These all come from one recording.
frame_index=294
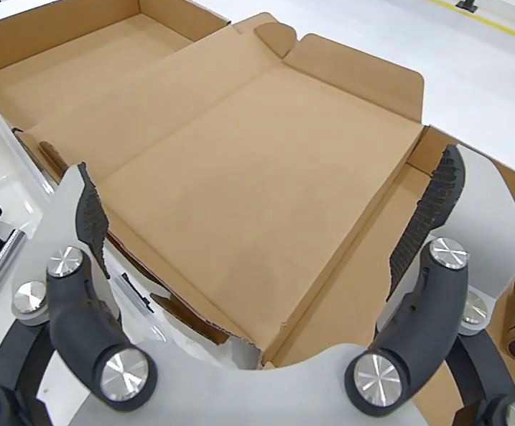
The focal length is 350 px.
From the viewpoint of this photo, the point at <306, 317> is 32.4 centimeters away.
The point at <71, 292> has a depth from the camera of 8.1 centimeters.
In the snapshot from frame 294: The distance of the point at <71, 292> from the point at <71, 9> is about 56.6 centimeters.
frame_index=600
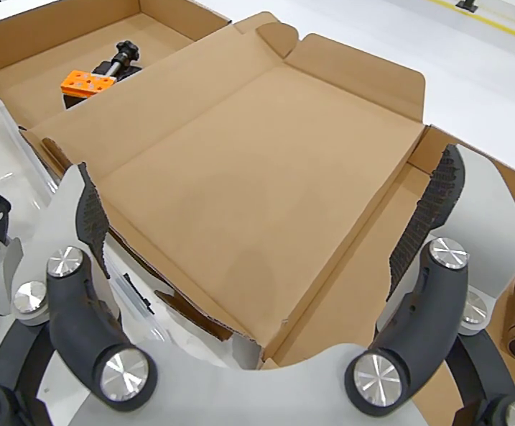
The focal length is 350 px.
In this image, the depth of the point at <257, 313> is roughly 26.2 centimeters.
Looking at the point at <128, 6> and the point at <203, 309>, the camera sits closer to the point at <203, 309>.
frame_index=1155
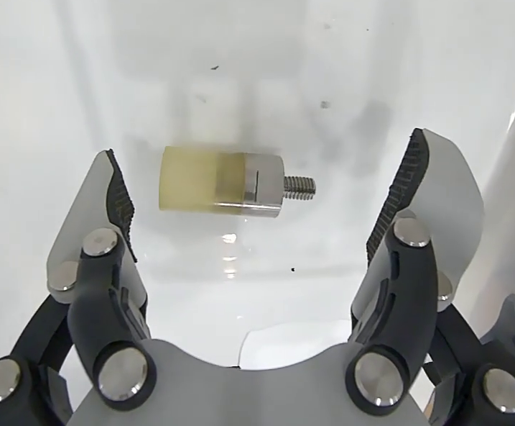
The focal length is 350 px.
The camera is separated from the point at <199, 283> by 19.3 centimeters.
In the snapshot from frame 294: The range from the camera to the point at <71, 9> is 47.9 centimeters.
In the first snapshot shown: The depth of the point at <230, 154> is 34.9 centimeters.
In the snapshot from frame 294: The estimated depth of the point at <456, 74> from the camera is 173.3 centimeters.
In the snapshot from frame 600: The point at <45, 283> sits 8.5 centimeters from the camera.
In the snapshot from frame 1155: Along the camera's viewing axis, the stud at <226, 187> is 12.2 centimeters out.
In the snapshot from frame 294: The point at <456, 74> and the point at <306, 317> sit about 191.4 centimeters from each other.
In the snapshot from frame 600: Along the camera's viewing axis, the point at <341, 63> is 41.0 centimeters out.
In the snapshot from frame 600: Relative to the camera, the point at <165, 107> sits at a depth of 37.2 centimeters.
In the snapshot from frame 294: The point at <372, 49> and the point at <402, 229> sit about 171.9 centimeters from each other.
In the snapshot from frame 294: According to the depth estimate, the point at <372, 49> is 177.8 centimeters from the camera.
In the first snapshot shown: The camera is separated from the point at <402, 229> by 38.2 centimeters.
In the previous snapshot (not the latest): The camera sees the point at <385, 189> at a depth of 35.5 centimeters.
